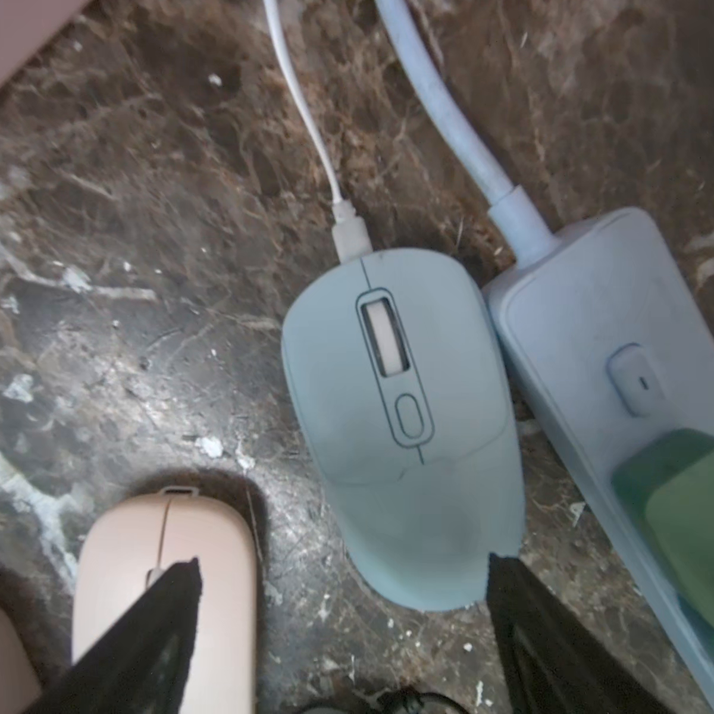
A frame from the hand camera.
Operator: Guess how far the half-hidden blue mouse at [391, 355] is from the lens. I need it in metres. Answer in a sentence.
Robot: The range from the camera to the half-hidden blue mouse at [391, 355] is 0.102 m.
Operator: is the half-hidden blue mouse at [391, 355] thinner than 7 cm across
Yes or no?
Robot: Yes.
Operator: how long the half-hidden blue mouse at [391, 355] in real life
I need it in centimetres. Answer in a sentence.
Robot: Taking its longest dimension, the half-hidden blue mouse at [391, 355] measures about 9.1 cm.
